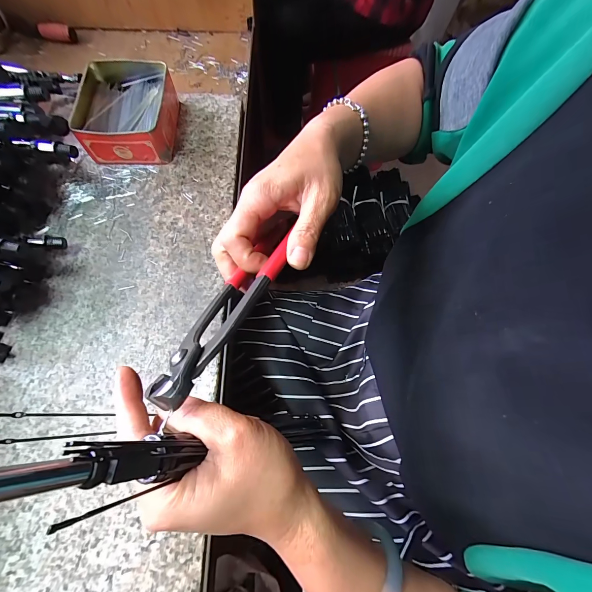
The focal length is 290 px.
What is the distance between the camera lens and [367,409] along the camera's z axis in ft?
1.152

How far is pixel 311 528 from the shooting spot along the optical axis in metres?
0.161

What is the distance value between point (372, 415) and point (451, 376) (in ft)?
0.504

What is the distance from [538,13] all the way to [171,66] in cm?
47.9

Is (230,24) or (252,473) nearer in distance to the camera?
(252,473)

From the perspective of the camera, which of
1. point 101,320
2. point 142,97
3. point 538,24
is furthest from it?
point 142,97

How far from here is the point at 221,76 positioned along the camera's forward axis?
0.465 meters

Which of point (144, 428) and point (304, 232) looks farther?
point (304, 232)

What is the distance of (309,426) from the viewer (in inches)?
14.18

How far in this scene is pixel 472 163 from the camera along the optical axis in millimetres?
240

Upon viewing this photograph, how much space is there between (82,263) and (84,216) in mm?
62

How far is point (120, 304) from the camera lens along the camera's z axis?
0.308 metres

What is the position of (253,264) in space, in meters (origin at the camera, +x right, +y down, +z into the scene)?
(-0.029, -0.021, 0.199)

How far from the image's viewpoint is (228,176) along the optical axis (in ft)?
1.210

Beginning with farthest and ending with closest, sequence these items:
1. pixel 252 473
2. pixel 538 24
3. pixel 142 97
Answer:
pixel 142 97, pixel 538 24, pixel 252 473

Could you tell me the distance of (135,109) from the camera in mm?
369

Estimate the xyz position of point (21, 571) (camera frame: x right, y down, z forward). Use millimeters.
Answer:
(-215, 216, 231)

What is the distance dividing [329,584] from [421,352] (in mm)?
164

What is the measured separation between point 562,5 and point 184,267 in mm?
360

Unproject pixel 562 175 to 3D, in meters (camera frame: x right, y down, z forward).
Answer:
(0.163, -0.073, 0.180)

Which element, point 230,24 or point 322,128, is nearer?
point 322,128

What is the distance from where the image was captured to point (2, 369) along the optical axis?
0.282 meters

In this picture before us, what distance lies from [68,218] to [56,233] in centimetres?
2.1
